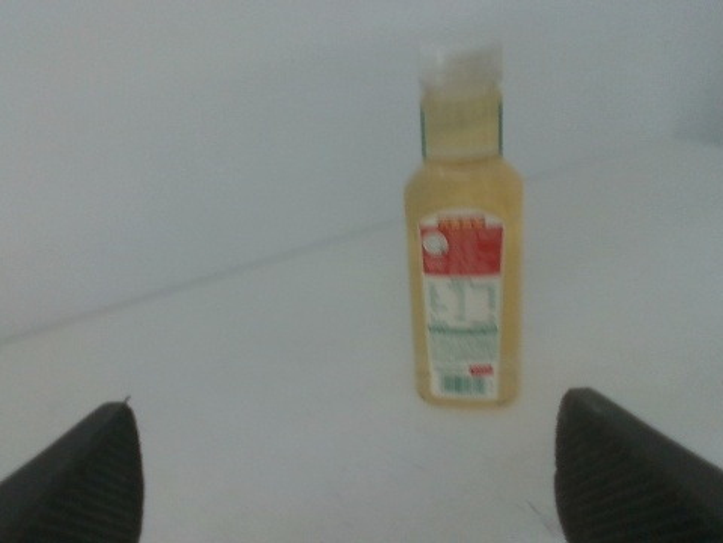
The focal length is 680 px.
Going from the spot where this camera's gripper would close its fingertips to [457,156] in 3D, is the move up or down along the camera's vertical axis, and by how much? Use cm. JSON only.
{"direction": "up", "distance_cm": 8.7}

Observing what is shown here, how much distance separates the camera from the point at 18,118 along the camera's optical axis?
47.7 cm

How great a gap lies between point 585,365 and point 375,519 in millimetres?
174

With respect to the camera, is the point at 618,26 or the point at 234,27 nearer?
the point at 234,27

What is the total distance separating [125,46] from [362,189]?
0.24 meters

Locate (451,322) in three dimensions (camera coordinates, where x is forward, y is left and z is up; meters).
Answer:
(0.374, -0.049, -0.028)

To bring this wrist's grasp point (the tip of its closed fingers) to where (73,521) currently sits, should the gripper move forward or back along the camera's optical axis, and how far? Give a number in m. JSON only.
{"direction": "back", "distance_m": 0.031}

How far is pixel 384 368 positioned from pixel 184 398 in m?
0.13

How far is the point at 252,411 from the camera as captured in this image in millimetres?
423

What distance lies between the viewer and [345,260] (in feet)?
1.97

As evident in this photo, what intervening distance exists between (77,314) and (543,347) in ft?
1.20

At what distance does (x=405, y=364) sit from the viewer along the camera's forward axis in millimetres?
452

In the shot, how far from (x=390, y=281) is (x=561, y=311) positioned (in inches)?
5.40

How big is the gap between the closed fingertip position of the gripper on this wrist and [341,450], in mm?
275

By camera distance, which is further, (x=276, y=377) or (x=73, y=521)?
(x=276, y=377)

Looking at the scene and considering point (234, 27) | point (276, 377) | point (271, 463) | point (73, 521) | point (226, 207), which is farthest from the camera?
point (226, 207)

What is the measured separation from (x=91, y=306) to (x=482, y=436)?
0.34 meters

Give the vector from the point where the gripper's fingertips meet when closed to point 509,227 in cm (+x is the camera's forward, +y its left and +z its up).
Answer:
(23.0, -7.6, 5.2)

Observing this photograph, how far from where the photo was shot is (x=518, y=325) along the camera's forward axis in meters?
0.39

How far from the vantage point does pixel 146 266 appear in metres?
0.57

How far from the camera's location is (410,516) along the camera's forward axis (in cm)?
33.6

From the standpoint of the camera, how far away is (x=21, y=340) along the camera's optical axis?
536mm

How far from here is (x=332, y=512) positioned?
342 millimetres

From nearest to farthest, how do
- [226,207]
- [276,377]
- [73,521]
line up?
1. [73,521]
2. [276,377]
3. [226,207]

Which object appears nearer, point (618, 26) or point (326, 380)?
point (326, 380)

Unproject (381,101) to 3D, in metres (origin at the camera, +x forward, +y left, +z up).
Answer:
(0.616, -0.018, 0.153)

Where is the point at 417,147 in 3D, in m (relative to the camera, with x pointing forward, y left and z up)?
(0.652, -0.054, 0.118)
